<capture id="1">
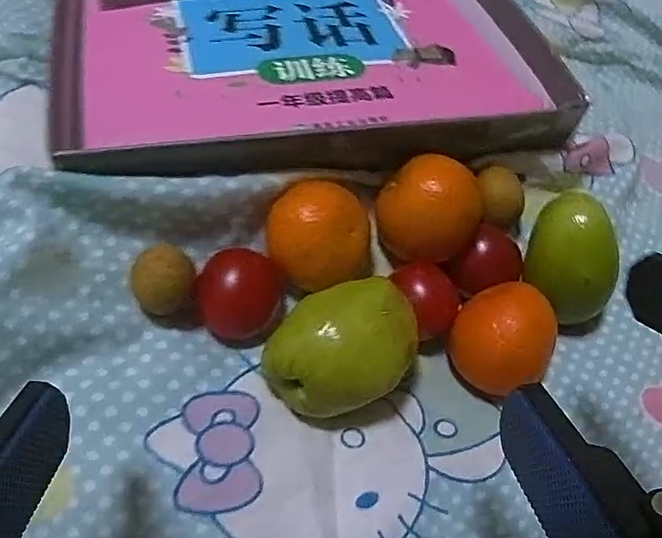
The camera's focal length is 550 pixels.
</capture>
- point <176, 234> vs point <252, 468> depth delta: 3.0cm
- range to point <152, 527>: 14.0cm
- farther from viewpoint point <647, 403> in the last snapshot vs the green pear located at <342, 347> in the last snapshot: Point <647, 403> in the last snapshot
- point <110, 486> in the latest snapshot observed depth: 14.2cm
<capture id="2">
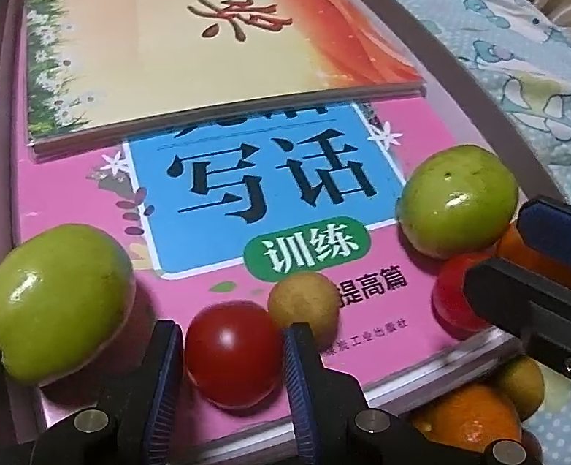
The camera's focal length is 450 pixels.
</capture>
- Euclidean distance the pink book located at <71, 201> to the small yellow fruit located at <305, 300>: 9.6cm
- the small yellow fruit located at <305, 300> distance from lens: 13.4cm
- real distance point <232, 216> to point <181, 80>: 7.2cm
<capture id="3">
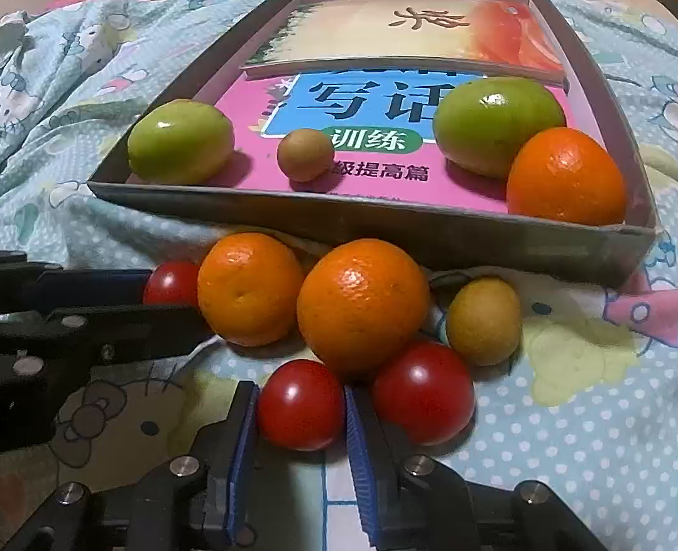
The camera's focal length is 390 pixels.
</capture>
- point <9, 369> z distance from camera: 5.6cm
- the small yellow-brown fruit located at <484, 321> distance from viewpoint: 10.5cm
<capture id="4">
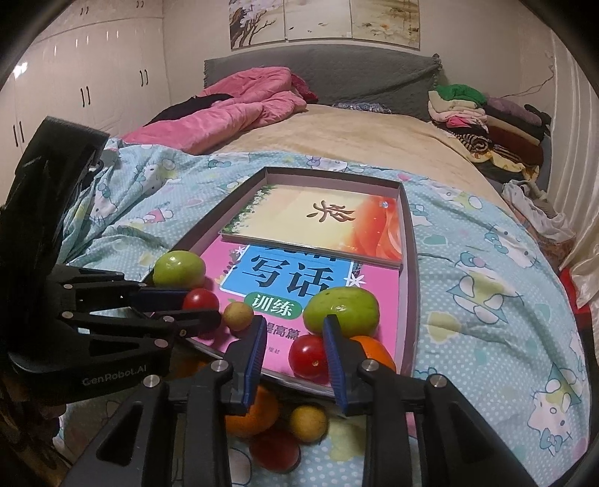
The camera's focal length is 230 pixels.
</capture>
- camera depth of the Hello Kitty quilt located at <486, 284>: 17.2cm
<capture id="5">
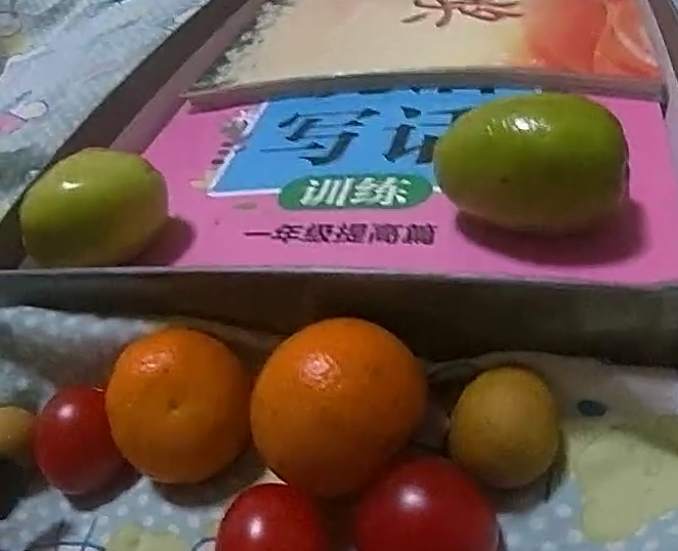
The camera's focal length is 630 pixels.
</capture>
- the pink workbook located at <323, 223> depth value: 20.0cm
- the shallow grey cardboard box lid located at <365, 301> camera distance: 14.1cm
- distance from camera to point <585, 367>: 13.3cm
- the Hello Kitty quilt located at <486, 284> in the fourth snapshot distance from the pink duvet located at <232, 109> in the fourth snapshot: 89.7cm
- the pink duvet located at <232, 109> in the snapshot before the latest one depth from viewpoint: 69.2cm
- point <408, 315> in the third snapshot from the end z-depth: 10.2cm
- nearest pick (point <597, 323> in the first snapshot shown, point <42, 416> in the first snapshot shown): Point <42, 416> in the first snapshot shown
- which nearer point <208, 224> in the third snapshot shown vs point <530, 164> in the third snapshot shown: Point <530, 164> in the third snapshot shown
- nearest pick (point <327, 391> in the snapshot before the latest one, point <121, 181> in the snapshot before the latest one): Point <327, 391> in the snapshot before the latest one
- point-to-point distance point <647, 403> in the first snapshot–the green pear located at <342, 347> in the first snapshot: 13.7cm
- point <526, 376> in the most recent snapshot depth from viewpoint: 13.3cm
